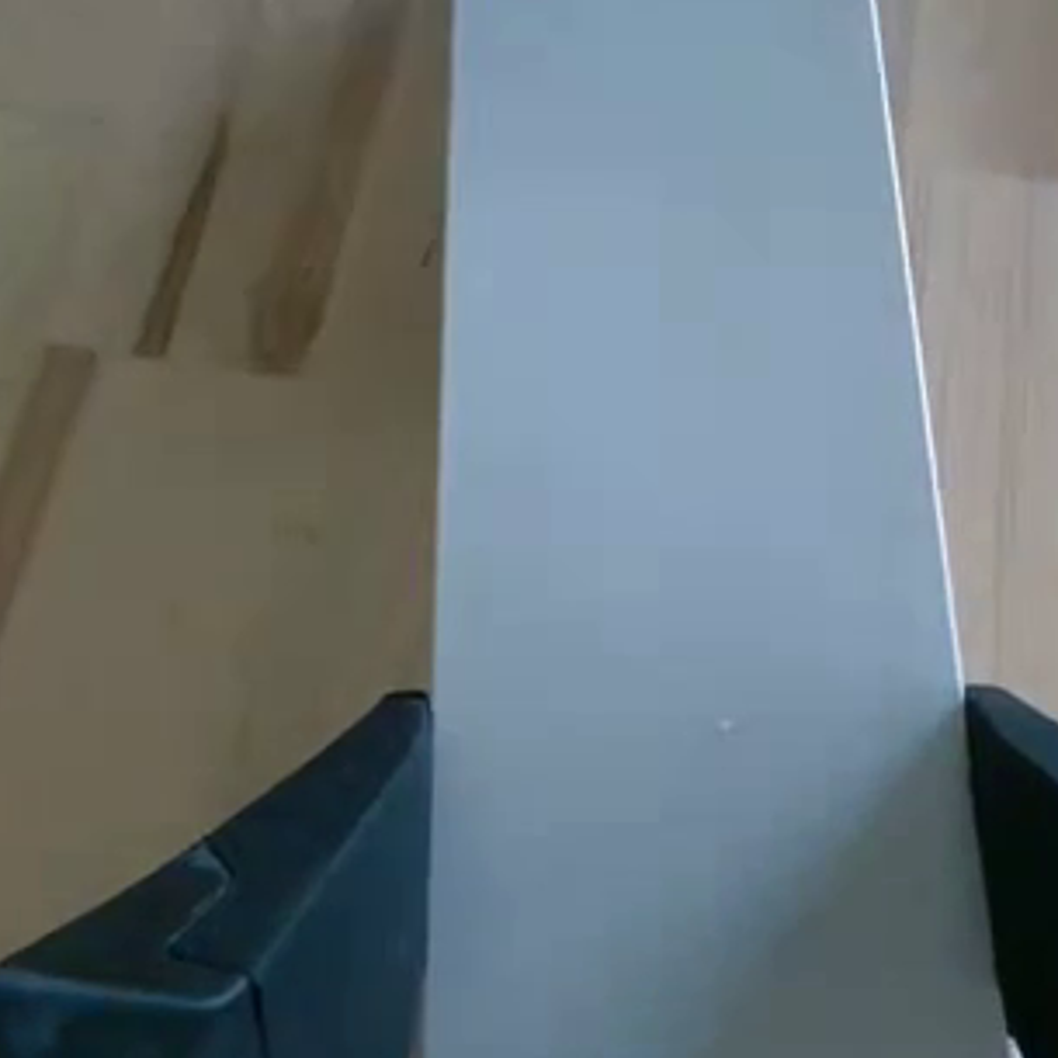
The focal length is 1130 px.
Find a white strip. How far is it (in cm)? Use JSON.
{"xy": [716, 993], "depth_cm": 8.6}
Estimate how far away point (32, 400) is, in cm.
16.1
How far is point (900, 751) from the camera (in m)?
0.093
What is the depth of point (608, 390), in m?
0.105
